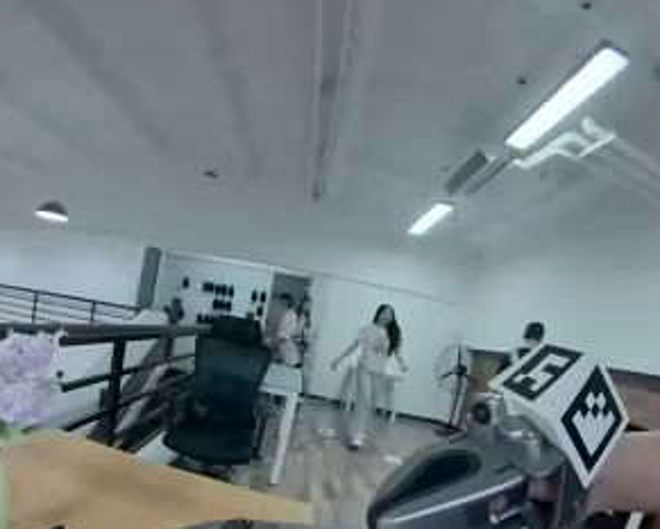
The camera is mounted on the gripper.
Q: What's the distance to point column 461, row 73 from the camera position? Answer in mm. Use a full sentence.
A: The z-distance from the camera to point column 461, row 73 is 2868 mm.
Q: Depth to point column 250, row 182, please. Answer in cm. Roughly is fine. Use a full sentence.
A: From where the picture was taken, point column 250, row 182 is about 557 cm away.
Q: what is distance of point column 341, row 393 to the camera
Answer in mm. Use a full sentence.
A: From the lens, point column 341, row 393 is about 5189 mm away.
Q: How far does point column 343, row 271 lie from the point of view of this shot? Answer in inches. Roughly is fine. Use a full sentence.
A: The depth of point column 343, row 271 is 224 in.
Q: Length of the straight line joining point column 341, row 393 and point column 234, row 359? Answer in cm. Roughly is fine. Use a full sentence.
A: The straight-line distance between point column 341, row 393 and point column 234, row 359 is 352 cm.
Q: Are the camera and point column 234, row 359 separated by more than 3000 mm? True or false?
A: false
